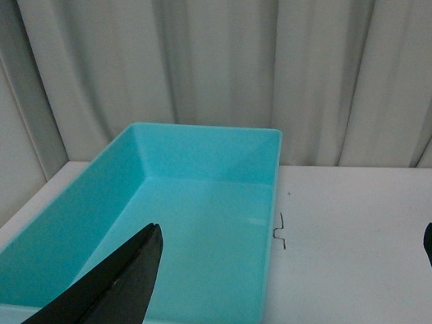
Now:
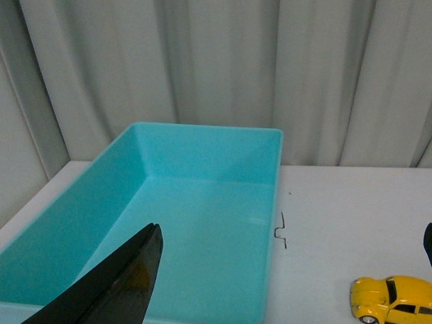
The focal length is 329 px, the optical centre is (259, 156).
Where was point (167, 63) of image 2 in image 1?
[165, 64]
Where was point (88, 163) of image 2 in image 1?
[86, 163]
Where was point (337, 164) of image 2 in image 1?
[337, 164]
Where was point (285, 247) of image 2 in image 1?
[284, 248]
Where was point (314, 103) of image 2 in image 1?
[313, 103]
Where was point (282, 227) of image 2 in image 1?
[281, 227]
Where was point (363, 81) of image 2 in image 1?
[362, 81]
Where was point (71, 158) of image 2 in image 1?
[70, 158]
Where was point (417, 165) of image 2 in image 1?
[416, 165]
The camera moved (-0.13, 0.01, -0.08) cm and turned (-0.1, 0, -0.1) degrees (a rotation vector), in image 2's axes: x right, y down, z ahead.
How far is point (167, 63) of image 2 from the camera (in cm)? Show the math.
Same point in image 1: (165, 64)
Lens distortion: small
Corrected for the turn = (165, 64) rotated by (0.1, 0, 0.1) degrees = (165, 63)
Disparity in x = 165 - 167 = -2 px, too small to triangulate
Depth by eye: about 49.4 cm
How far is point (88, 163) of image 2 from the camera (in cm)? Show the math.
Same point in image 1: (86, 163)
Lens distortion: small
Corrected for the turn = (86, 163) rotated by (0.1, 0, 0.1) degrees = (86, 162)
Disparity in x = 86 - 88 = -2 px, too small to triangulate
Depth by eye: about 60.4 cm
